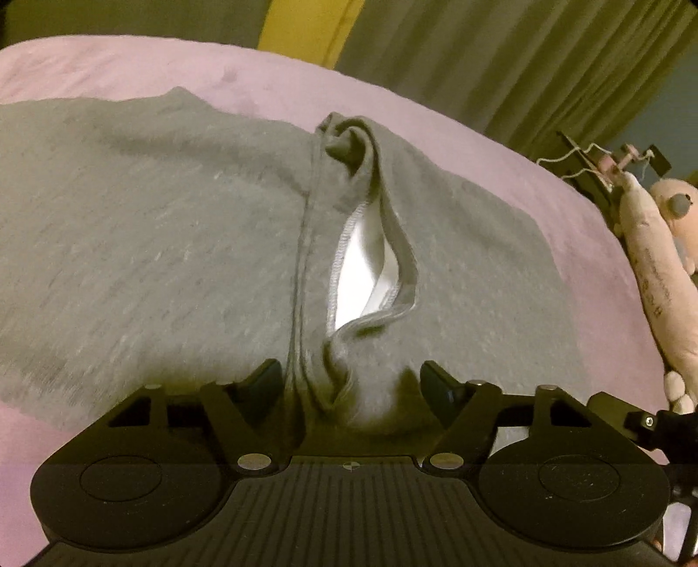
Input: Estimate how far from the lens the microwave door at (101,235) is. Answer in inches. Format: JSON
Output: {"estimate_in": null}
